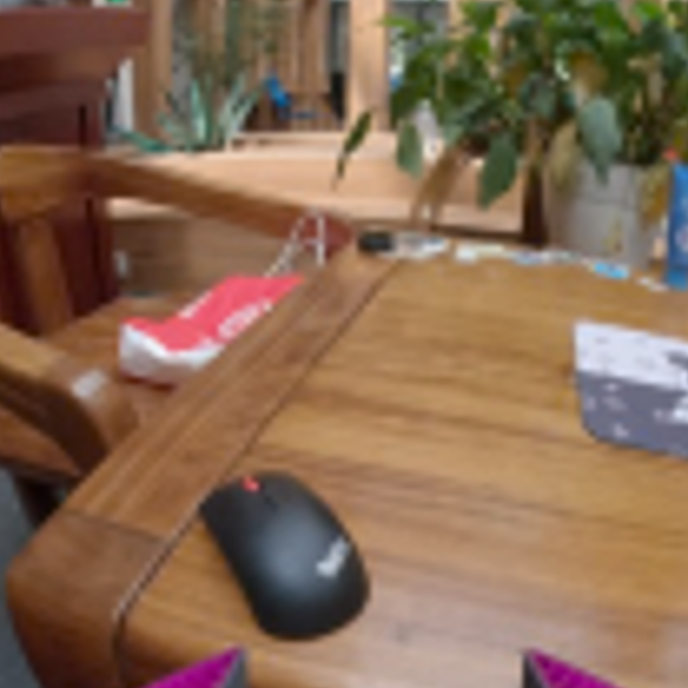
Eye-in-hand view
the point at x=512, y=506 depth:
29.5 centimeters
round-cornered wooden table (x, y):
x=539, y=453
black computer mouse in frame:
Yes
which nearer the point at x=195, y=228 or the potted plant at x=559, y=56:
The potted plant at x=559, y=56
